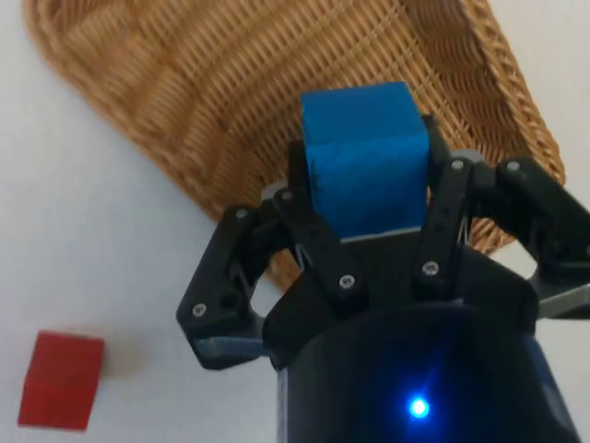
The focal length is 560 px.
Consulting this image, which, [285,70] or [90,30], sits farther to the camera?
[285,70]

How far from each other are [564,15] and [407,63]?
10.8cm

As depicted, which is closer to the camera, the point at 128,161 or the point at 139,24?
the point at 139,24

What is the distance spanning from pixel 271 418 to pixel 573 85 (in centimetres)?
38.3

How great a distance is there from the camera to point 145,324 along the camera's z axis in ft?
1.461

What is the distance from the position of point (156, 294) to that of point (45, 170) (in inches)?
4.89

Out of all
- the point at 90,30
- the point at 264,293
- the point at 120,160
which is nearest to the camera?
the point at 90,30

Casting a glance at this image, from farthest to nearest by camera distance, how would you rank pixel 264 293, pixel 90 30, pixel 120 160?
pixel 264 293 > pixel 120 160 > pixel 90 30

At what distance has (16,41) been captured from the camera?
1.032 feet

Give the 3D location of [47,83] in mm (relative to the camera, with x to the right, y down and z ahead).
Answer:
(-146, -86, 331)

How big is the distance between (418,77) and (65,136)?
8.81 inches

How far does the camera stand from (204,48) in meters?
0.324

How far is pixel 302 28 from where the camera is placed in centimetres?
32.7

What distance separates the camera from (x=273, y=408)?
1.743 ft

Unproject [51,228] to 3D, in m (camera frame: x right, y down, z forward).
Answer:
(-0.167, -0.002, 0.383)

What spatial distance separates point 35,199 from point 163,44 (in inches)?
5.39

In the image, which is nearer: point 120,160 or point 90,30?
point 90,30

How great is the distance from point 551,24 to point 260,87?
0.194 meters

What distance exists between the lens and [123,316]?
1.433 ft

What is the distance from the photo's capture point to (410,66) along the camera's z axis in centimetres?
35.4

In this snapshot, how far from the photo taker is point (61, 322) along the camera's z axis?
42.9cm

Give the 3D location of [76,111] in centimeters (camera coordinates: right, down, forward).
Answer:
(-13.4, -7.3, 34.2)

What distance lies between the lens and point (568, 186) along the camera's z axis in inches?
17.39
